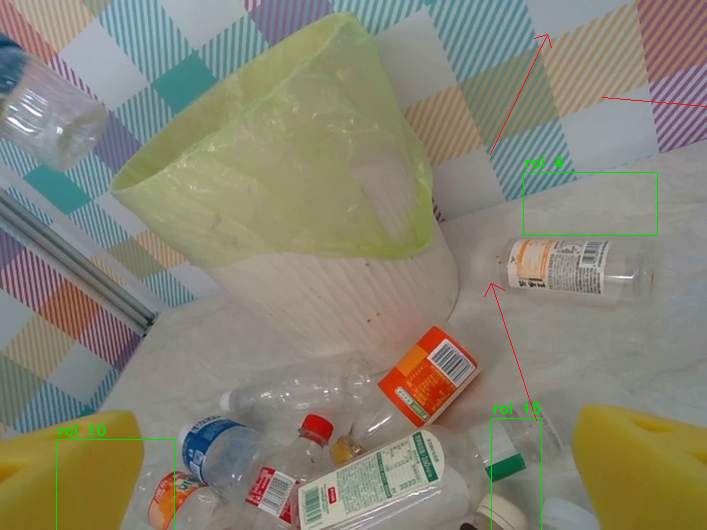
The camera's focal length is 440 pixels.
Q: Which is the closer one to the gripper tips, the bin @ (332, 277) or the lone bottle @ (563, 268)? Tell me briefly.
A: That's the bin.
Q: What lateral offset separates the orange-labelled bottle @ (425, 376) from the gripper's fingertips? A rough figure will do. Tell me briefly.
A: Estimate: 6 centimeters right.
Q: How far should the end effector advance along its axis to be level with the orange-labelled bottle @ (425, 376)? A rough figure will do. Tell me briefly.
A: Still 22 centimeters.
